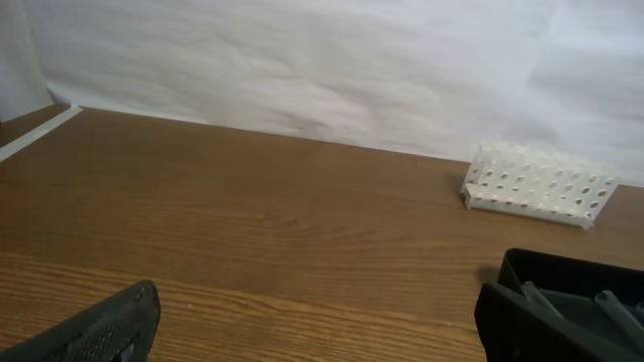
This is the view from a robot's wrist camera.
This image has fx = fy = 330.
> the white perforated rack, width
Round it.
approx. 10 centimeters
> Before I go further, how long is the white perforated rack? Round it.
approx. 19 centimeters
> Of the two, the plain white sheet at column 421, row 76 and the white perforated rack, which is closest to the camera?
the white perforated rack
